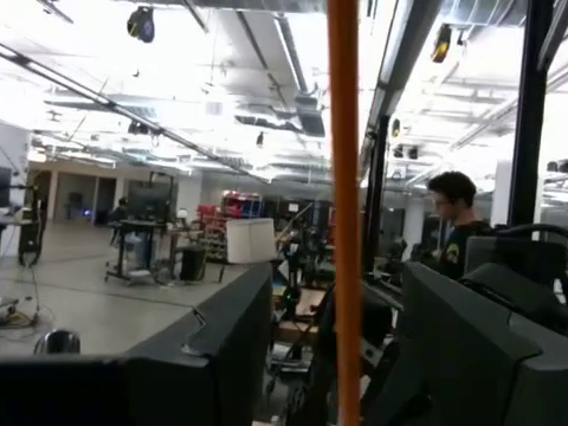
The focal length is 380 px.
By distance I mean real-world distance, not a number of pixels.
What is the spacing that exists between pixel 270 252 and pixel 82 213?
4848mm

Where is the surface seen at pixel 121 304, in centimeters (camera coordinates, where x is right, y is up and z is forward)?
(-194.2, -109.9, 470.3)

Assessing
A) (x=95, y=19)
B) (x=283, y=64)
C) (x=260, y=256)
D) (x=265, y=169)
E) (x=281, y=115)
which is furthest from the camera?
(x=265, y=169)

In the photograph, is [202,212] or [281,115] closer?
[281,115]

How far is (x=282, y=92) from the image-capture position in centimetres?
506.9

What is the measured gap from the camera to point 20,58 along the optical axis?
4.254m

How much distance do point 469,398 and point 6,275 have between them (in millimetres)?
6140

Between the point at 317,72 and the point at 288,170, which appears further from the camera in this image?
the point at 288,170

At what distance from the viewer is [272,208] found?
583.1 cm

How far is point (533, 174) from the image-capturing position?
723mm

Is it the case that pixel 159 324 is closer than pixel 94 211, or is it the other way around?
pixel 159 324

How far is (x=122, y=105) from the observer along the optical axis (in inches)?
223.69

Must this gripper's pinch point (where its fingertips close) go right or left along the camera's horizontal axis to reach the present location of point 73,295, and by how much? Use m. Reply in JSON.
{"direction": "left", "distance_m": 2.589}

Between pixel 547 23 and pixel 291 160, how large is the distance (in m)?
5.150

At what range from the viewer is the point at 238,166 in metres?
6.091

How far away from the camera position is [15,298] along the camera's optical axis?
14.687ft

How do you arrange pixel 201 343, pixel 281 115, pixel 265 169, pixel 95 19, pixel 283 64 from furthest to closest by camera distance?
pixel 265 169, pixel 281 115, pixel 283 64, pixel 95 19, pixel 201 343

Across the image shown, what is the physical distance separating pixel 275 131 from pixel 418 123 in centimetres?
209.3

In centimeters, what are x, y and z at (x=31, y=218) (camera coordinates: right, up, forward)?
(-304.9, -6.5, 481.8)

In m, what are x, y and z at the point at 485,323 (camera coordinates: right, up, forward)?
(0.037, -0.020, 0.067)

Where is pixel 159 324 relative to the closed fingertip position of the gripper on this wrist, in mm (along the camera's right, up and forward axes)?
(-1366, -1194, 4129)

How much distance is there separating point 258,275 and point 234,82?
517.4 centimetres

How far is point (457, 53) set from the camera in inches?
136.64

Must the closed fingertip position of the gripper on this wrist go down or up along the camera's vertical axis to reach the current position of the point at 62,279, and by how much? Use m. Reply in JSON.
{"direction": "down", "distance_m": 0.880}

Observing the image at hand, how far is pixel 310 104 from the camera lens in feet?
17.300

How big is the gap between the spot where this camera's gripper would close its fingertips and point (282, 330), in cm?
173.1

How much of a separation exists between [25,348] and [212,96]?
360.4cm
